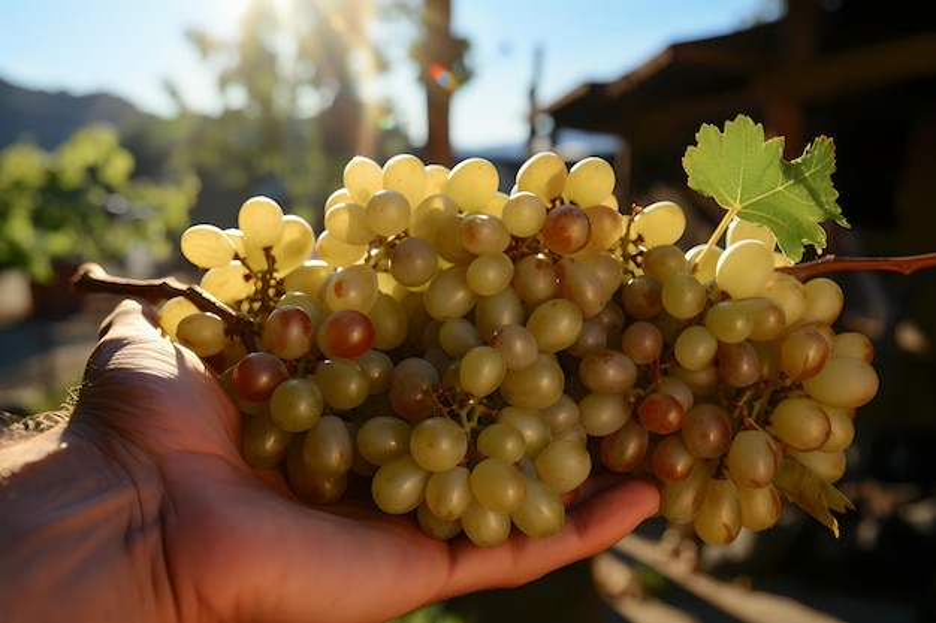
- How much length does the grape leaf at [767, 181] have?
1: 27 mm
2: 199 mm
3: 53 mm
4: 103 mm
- 3: 53 mm
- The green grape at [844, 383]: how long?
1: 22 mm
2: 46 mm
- 1: 22 mm
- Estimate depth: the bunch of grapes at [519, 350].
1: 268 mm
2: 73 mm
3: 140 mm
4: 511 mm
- 1: 268 mm
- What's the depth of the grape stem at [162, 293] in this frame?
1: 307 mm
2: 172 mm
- 1: 307 mm
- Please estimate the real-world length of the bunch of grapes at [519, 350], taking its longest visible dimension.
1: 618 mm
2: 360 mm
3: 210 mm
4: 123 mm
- 3: 210 mm
